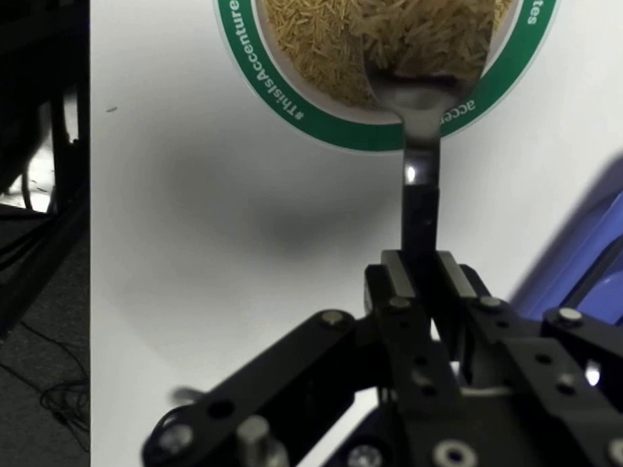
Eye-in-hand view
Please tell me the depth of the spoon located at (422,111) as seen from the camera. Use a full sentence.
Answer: The distance from the camera to the spoon located at (422,111) is 15.3 cm.
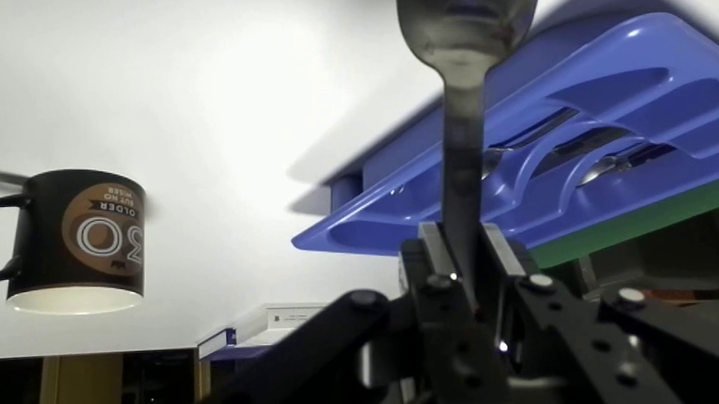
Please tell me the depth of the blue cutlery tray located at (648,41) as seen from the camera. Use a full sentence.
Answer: The distance from the camera to the blue cutlery tray located at (648,41) is 24.9 cm.
